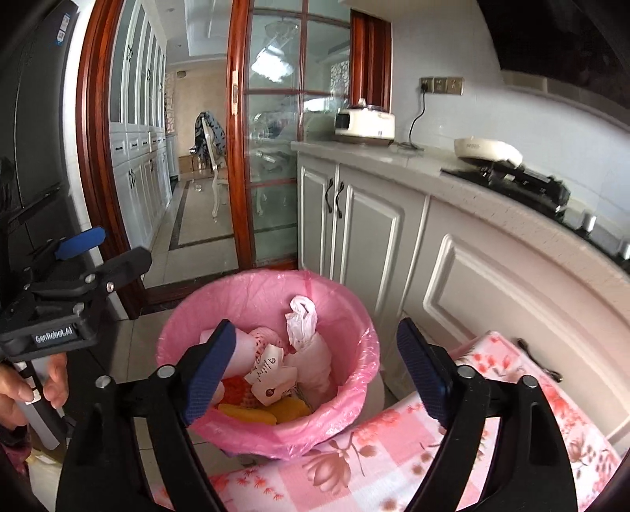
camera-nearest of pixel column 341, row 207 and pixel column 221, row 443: pixel column 221, row 443
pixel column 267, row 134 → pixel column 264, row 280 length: 104 centimetres
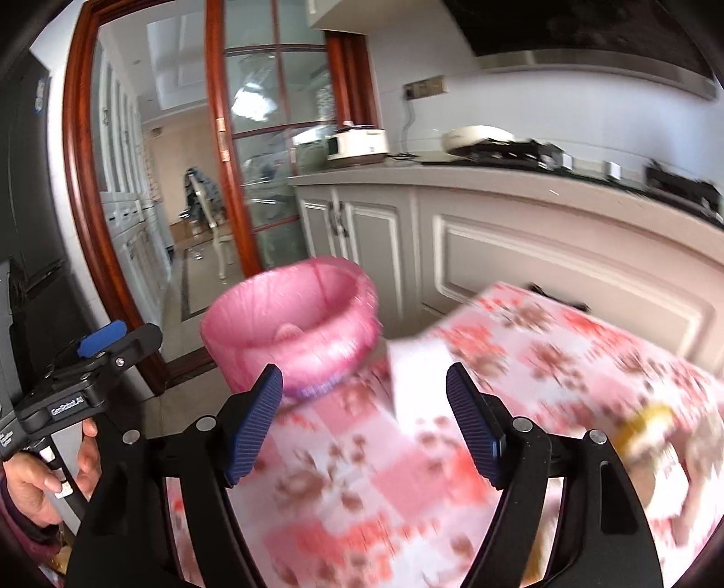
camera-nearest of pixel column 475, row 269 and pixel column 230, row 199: pixel column 475, row 269
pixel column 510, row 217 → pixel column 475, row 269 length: 15 centimetres
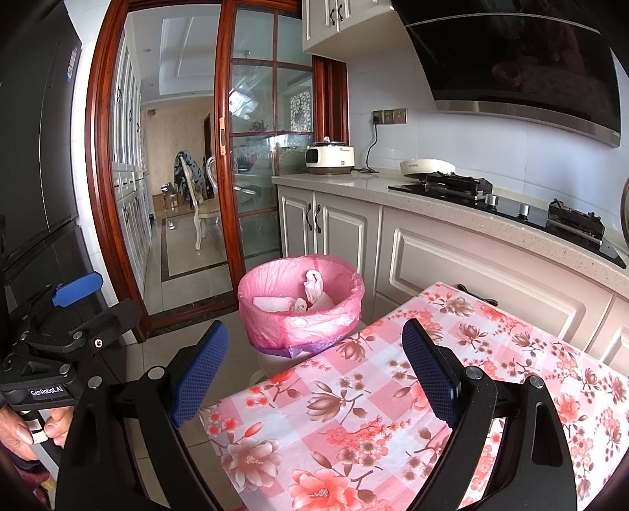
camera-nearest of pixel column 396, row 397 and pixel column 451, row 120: pixel column 396, row 397
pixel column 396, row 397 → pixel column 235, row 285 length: 140 centimetres
